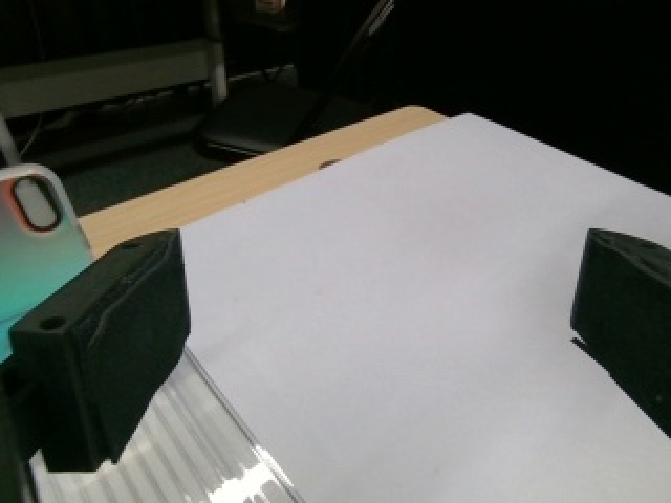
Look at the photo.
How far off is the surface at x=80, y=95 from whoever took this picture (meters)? about 1.555 meters
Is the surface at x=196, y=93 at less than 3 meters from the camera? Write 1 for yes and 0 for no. 1
